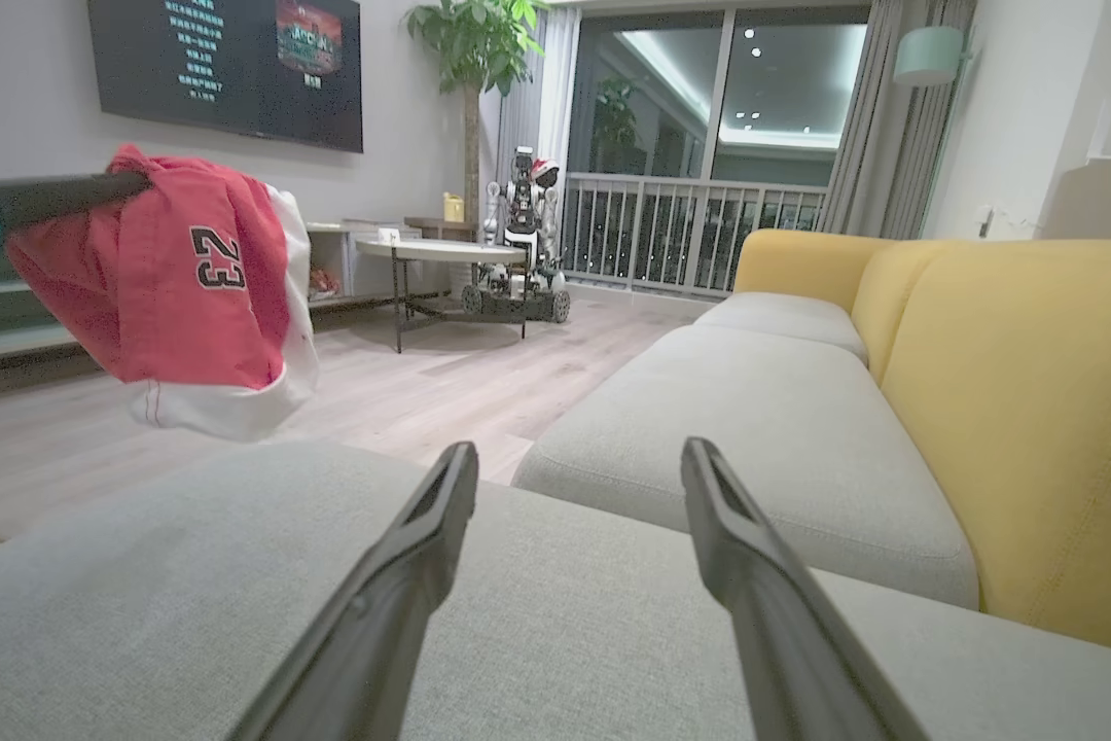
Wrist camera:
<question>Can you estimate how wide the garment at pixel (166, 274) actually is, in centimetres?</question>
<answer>15.5 cm</answer>
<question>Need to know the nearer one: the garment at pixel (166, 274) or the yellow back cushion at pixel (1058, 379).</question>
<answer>the garment</answer>
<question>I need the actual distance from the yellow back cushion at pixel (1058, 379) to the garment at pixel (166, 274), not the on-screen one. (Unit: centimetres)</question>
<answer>78.7 cm</answer>
